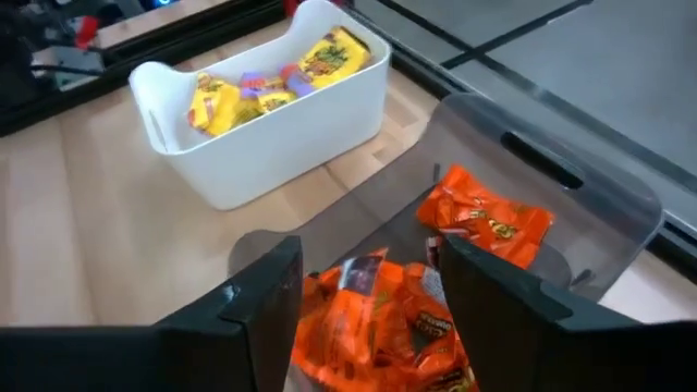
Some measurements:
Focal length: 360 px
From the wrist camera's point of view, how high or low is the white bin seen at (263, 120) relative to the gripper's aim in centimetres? 1.5 up
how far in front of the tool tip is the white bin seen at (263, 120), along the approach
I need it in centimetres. 15.5
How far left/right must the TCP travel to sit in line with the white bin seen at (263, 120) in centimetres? 6.9 to the left
